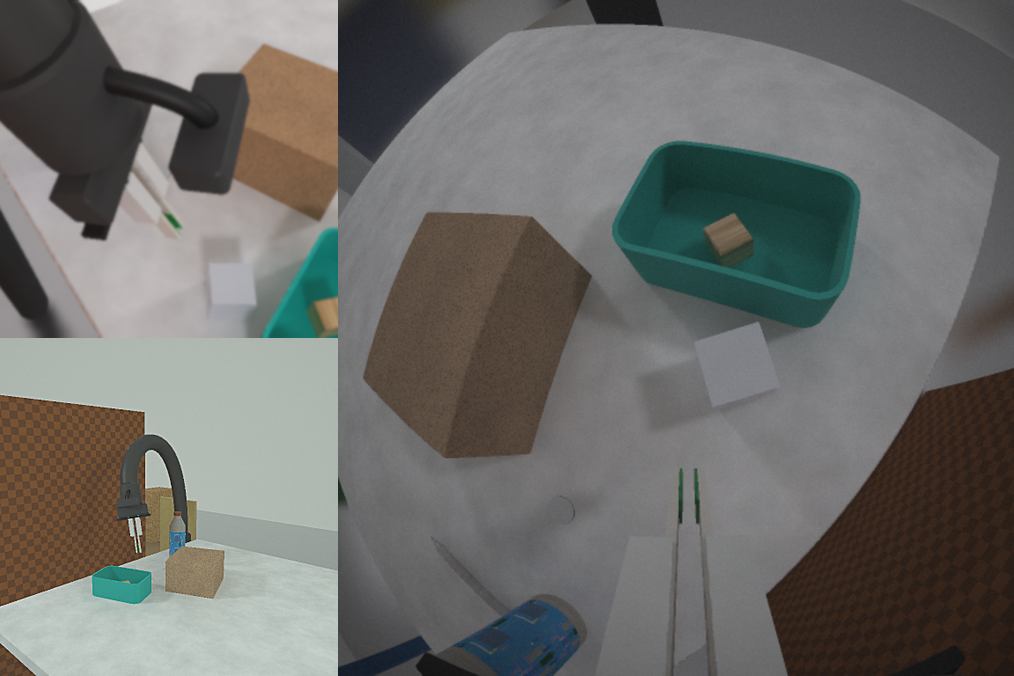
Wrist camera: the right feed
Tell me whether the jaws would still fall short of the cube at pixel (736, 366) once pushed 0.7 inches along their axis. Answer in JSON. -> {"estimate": true}
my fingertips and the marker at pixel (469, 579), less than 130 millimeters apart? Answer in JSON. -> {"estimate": false}
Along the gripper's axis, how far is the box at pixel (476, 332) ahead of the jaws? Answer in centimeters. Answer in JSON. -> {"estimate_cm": 2.1}
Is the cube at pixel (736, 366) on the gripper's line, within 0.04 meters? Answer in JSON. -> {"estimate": false}
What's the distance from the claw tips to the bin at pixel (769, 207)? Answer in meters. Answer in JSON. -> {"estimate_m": 0.217}
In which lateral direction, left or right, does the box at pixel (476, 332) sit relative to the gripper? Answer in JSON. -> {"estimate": "left"}
